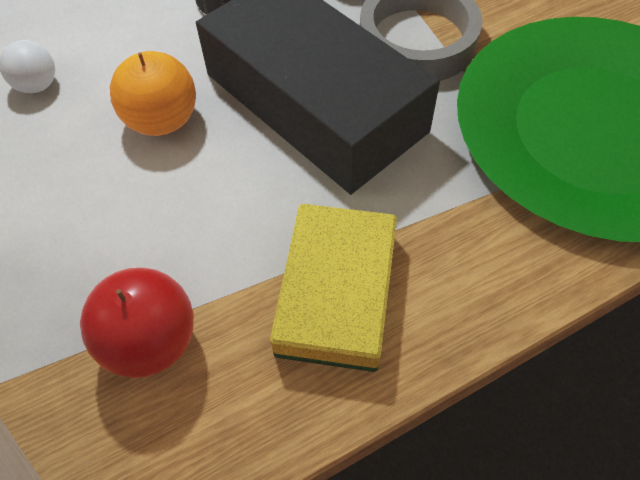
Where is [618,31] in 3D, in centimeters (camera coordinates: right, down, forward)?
(23.9, -16.7, 50.6)

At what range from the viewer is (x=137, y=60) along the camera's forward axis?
44.1cm

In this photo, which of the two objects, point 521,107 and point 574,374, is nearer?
point 521,107

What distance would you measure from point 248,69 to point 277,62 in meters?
0.02

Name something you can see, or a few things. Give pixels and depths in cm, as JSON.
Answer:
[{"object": "sponge", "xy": [335, 288], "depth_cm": 37.9}]

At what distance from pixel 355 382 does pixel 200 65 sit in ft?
0.96

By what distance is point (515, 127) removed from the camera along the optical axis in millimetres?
469

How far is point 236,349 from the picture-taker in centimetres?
38.8

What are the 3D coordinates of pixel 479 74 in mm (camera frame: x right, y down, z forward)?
(122, -127, 485)

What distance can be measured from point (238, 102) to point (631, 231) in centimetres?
29.6

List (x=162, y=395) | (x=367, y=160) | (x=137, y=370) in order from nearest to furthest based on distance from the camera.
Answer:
(x=137, y=370)
(x=162, y=395)
(x=367, y=160)

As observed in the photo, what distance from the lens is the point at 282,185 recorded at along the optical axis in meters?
0.45

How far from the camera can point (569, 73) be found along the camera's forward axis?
0.50m

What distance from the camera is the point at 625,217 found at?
417 mm

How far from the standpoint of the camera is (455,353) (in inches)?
15.11

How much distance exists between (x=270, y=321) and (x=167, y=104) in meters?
0.17

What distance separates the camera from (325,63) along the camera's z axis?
43.8 cm

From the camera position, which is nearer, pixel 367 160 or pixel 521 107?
pixel 367 160
